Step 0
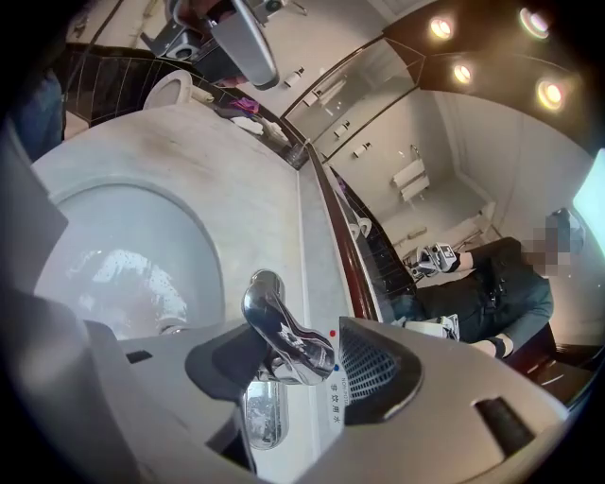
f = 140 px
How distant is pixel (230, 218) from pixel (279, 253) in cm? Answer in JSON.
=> {"result_cm": 12.3}
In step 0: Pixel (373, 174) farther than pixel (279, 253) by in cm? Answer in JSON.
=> {"result_cm": 93.7}
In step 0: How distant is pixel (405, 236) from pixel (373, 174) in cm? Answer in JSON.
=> {"result_cm": 80.0}
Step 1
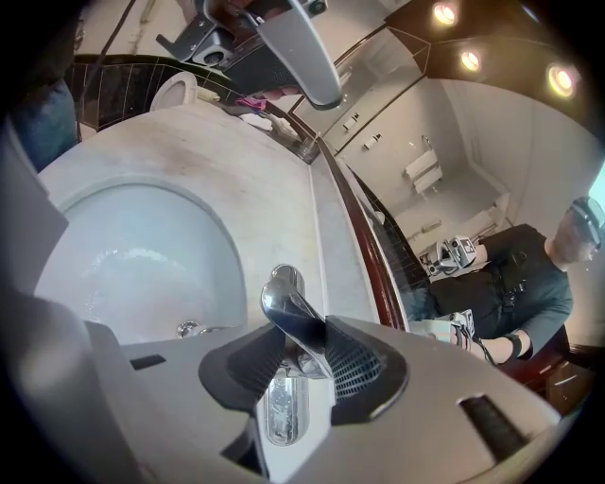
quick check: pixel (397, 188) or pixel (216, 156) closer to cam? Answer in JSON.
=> {"result": "pixel (216, 156)"}
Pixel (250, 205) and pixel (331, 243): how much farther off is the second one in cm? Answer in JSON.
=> {"result_cm": 4.8}
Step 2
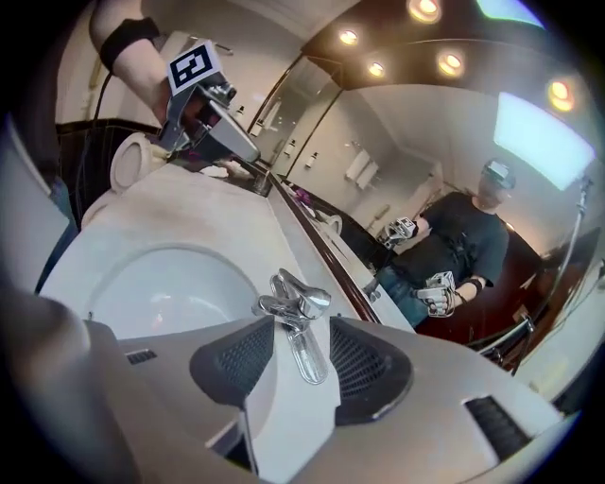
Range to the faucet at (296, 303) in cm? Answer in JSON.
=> {"result_cm": 25.8}
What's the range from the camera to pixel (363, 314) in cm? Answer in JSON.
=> {"result_cm": 27.0}
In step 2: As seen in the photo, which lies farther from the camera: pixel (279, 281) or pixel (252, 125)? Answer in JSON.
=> {"result": "pixel (252, 125)"}
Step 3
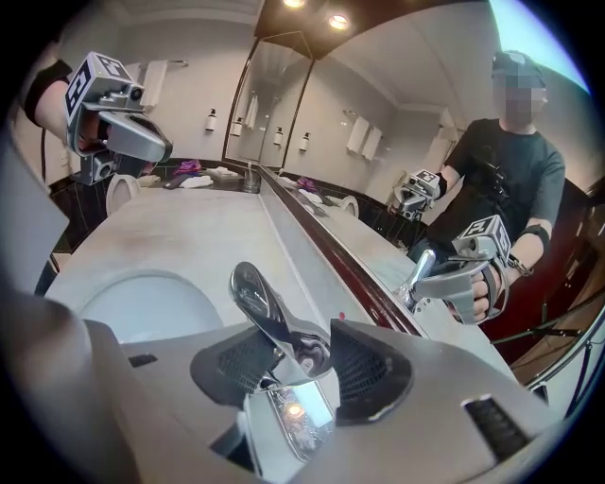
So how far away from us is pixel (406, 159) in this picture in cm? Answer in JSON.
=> {"result_cm": 120.1}
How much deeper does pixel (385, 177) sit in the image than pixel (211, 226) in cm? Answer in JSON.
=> {"result_cm": 106.3}
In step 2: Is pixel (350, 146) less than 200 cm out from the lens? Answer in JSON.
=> {"result": true}
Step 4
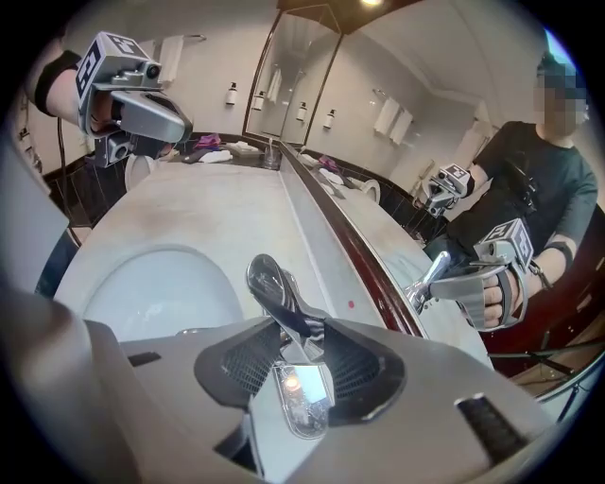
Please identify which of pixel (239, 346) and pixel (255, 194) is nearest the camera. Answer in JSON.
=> {"result": "pixel (239, 346)"}
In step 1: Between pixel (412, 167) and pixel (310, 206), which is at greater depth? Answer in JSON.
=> {"result": "pixel (412, 167)"}
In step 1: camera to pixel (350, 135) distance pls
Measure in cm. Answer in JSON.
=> {"result_cm": 100.8}
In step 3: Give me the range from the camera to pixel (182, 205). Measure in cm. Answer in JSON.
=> {"result_cm": 42.8}
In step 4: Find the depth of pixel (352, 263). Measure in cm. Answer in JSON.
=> {"result_cm": 19.7}
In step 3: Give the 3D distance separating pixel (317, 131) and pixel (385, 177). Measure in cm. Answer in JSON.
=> {"result_cm": 92.8}
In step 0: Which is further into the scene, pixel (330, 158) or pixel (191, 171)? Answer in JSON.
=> {"result": "pixel (330, 158)"}
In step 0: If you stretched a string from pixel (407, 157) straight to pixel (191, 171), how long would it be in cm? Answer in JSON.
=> {"result_cm": 164.1}
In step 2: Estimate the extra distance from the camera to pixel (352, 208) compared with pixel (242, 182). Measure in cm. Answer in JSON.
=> {"result_cm": 108.6}
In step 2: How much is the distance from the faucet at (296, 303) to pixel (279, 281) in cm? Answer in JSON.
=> {"result_cm": 12.9}
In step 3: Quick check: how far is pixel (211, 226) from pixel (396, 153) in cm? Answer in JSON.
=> {"result_cm": 186.2}
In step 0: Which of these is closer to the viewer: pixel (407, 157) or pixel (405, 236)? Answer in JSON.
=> {"result": "pixel (407, 157)"}
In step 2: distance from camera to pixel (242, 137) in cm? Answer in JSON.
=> {"result_cm": 15.5}
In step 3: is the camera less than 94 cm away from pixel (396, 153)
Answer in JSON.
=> {"result": false}
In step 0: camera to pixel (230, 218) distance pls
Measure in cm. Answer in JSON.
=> {"result_cm": 25.7}
